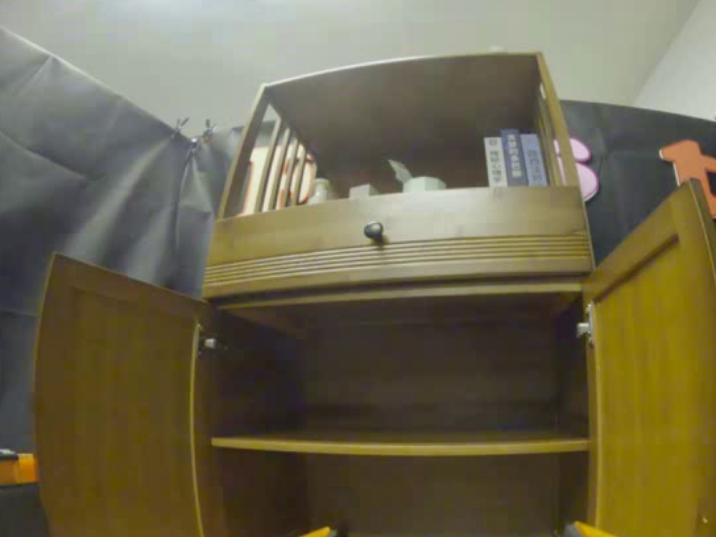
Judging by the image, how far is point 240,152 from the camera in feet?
2.467

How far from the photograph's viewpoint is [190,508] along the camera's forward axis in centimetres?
44.6

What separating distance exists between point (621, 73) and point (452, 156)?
1.161 metres

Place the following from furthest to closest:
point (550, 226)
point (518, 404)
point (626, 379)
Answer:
point (518, 404)
point (550, 226)
point (626, 379)

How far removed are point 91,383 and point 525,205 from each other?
0.562 m

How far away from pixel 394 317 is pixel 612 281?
0.391 m

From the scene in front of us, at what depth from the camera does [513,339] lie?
28.40 inches

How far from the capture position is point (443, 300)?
0.532 meters

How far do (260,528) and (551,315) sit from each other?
0.627m

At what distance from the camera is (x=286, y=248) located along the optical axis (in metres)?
0.592

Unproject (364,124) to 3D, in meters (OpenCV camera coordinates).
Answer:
(0.000, -0.380, 0.933)

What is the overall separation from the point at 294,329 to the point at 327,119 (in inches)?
21.20

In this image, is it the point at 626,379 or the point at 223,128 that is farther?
the point at 223,128

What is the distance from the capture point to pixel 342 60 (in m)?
1.476

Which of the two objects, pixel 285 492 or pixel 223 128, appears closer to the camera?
pixel 285 492

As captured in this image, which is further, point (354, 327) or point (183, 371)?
point (354, 327)

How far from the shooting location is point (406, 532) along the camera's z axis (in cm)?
65.4

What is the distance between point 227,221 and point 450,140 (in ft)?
1.843

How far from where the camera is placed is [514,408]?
0.677 metres

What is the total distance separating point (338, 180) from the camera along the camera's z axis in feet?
3.413

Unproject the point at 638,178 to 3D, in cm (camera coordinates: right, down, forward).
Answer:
(65.3, -29.0, 84.9)

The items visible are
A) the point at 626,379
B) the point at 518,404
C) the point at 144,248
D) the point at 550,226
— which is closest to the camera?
the point at 626,379

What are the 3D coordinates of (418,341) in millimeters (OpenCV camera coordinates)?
(114, 155, 777)
